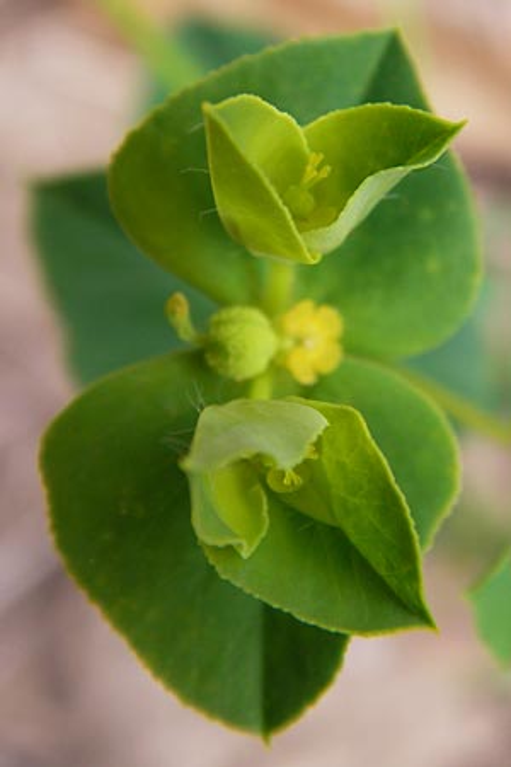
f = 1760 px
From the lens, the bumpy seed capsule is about 2.6 in away.
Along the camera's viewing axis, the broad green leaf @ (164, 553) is 2.5 in out.
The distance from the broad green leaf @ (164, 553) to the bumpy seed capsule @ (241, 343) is 0.3 in.
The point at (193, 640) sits 2.5 in from the camera.
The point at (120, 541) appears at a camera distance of 2.5 in.
